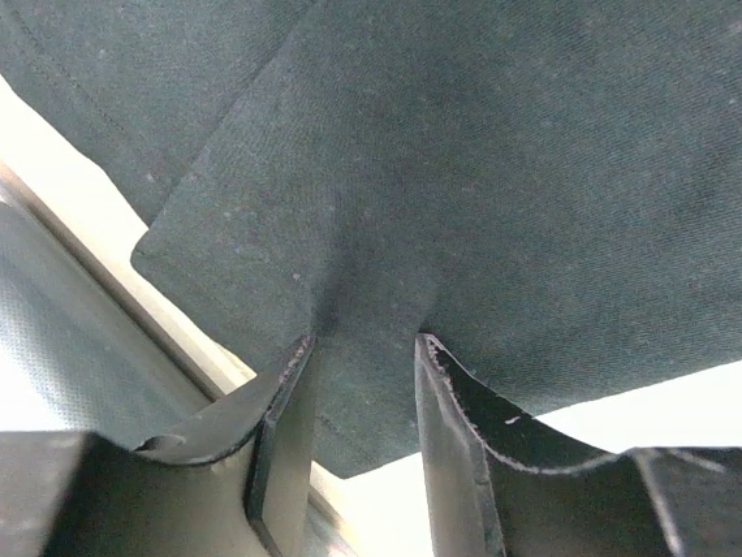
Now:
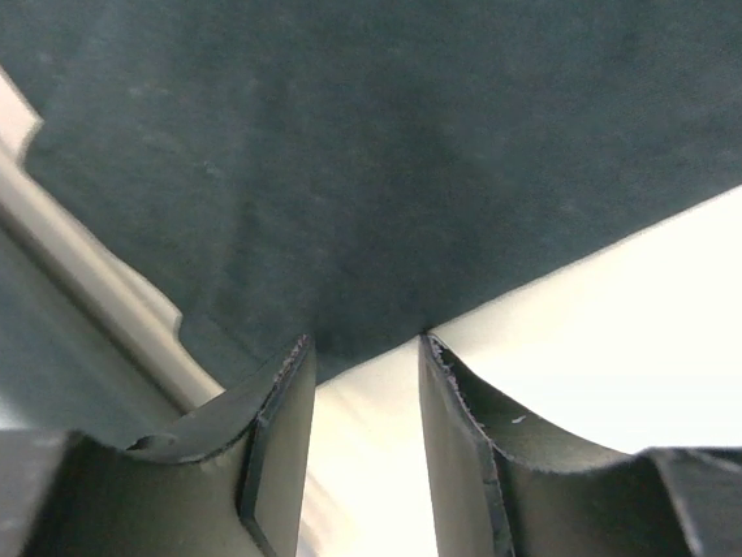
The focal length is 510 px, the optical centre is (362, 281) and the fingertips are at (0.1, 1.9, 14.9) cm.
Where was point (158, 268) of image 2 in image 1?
[251, 352]
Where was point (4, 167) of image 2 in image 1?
[119, 258]
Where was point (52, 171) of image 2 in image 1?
[157, 270]
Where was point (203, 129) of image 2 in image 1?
[288, 245]
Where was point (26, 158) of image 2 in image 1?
[135, 260]
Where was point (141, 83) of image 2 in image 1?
[233, 209]
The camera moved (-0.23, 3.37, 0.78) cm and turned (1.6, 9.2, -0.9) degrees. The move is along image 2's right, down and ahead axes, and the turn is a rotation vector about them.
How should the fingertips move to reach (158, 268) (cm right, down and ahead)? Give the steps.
Match in image 1: (251, 352)
Lens distortion: small
Corrected for the turn = (251, 352) rotated by (-1.6, -9.2, 0.9) degrees = (159, 368)
Parallax in y = 368 − 268 = 100 px
Pixels from centre = 368 − 281 = 87 px
Depth = (focal length × move down − pixels from centre × move ahead) / parallax = (510 × 3.37 − 87 × 0.78) / 100 = (1718.7 − 67.86) / 100 = 1650.84 / 100 = 16.5 cm
Right of the camera = (x − centre x) × depth / focal length = (158 − 362) × 16.5 / 510 = -6.6 cm
Down from the camera = (y − centre y) × depth / focal length = (268 − 281) × 16.5 / 510 = -0.4 cm
Offset = (right, down, depth) − fingertips = (-6.6, -0.4, 16.5) − (0.1, 1.9, 14.9) = (-6.7, -2.3, 1.6) cm
Is that point where the fingertips would close? no
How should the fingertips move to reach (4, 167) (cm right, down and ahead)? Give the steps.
Match in image 1: (119, 258)
Lens distortion: small
Corrected for the turn = (119, 258) rotated by (-1.6, -9.2, 0.9) degrees = (10, 266)
Parallax in y = 266 − 167 = 99 px
Pixels from centre = 266 − 281 = -15 px
Depth = (focal length × move down − pixels from centre × move ahead) / parallax = (510 × 3.37 − (-15) × 0.78) / 99 = (1718.7 − (-11.7)) / 99 = 1730.4 / 99 = 17.5 cm
Right of the camera = (x − centre x) × depth / focal length = (4 − 362) × 17.5 / 510 = -12.3 cm
Down from the camera = (y − centre y) × depth / focal length = (167 − 281) × 17.5 / 510 = -3.9 cm
Offset = (right, down, depth) − fingertips = (-12.3, -3.9, 17.5) − (0.1, 1.9, 14.9) = (-12.4, -5.8, 2.6) cm
Is that point where the fingertips would close? no
